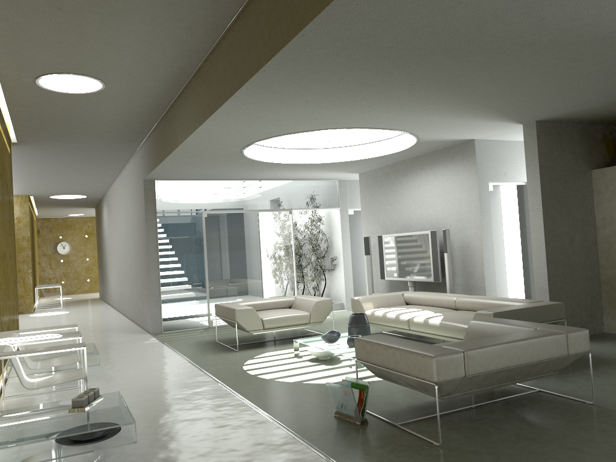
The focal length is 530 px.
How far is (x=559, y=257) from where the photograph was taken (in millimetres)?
6578

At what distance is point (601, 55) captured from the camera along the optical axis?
14.0 feet

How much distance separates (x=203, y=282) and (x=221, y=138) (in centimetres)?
400

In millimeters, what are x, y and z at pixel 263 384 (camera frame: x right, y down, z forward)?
(-436, 1515, 5257)

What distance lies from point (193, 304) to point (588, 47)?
748 cm

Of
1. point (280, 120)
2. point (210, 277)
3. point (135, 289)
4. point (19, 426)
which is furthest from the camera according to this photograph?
point (135, 289)

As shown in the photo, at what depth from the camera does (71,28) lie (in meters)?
4.53

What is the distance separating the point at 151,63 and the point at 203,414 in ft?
11.4

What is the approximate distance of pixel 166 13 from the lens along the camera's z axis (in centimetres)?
436

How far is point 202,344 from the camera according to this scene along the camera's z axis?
25.7 feet

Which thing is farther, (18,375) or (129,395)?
(129,395)

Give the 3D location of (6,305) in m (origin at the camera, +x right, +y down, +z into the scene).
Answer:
(-3.69, 0.91, 6.52)

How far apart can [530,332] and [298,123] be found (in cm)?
327

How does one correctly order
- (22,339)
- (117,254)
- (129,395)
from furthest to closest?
1. (117,254)
2. (129,395)
3. (22,339)

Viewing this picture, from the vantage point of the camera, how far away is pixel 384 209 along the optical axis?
958cm

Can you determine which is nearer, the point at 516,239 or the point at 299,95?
the point at 299,95

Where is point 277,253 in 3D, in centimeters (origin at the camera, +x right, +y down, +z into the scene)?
(-59, 44, 1033)

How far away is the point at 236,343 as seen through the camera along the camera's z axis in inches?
305

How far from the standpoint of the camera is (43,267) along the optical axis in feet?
72.5

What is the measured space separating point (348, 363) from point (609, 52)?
12.8 feet

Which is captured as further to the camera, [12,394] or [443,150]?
[443,150]

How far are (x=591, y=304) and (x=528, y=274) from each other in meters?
1.29

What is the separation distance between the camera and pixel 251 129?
6062mm
